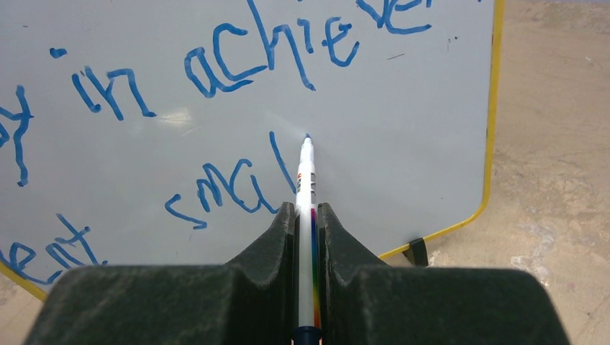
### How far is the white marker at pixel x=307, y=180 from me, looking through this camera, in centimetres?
It's about 16.1 cm away.

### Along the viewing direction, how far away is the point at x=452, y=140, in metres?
Estimated at 0.229 m.

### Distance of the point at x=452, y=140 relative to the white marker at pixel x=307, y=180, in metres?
Around 0.129 m, point to point.

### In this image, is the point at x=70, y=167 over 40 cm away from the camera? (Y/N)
N.

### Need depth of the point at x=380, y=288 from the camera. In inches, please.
It's about 1.4 in away.

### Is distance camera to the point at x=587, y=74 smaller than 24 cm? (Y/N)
N.

